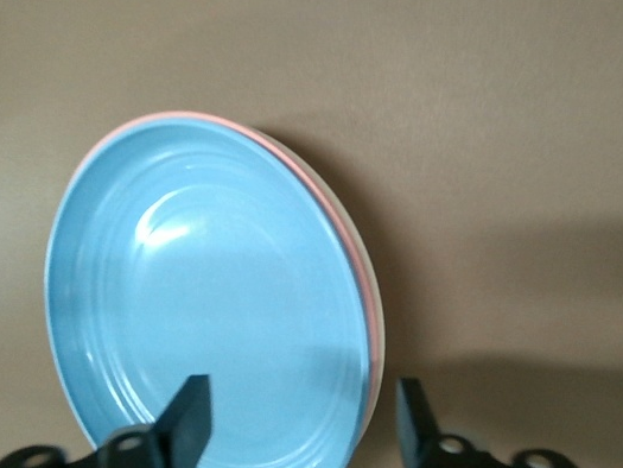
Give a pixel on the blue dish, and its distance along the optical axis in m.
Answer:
(205, 303), 0.256 m

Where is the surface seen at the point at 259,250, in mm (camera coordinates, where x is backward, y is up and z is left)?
(-235, -8, 26)

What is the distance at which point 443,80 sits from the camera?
19.8 centimetres

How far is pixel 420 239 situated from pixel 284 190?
0.221 ft

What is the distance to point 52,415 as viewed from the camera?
1.184ft

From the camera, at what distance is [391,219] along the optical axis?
217 millimetres

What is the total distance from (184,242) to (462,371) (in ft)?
0.52

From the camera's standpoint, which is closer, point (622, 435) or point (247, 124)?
point (622, 435)

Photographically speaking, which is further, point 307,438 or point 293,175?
point 307,438

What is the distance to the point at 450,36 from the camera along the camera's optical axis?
7.66 inches

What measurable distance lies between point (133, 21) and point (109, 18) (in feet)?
0.07

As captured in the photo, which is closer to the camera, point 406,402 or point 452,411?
point 406,402

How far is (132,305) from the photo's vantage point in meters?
0.28

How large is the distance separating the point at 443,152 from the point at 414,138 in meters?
0.01

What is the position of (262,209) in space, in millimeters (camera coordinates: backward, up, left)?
(-229, 12, 24)

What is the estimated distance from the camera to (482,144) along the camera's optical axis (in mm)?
193

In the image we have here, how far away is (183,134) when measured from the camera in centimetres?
22.4

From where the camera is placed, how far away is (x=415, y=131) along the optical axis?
0.21 meters
